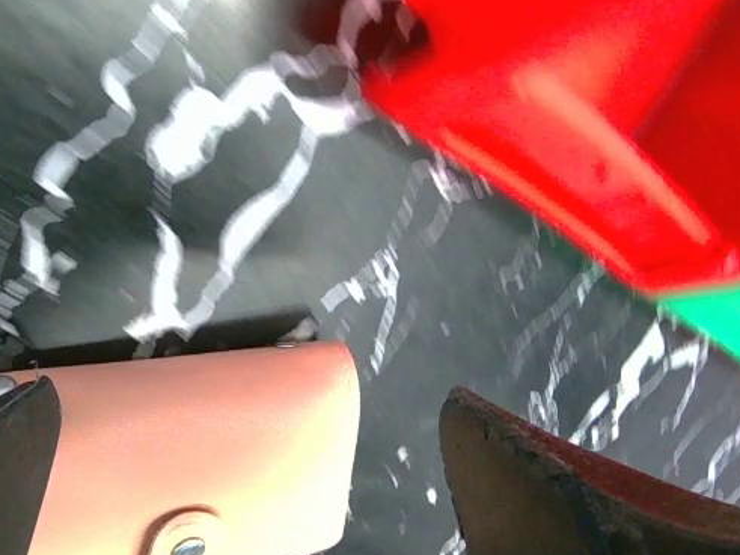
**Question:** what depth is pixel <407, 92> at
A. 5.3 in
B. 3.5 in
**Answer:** A

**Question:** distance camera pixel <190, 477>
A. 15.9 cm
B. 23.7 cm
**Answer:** A

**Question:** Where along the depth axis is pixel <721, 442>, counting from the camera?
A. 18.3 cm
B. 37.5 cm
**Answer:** B

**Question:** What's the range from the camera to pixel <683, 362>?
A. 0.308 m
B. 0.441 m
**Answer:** A

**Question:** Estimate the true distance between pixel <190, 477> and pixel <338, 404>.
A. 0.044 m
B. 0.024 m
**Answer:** A

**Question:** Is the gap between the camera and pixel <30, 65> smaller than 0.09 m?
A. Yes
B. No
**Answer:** B

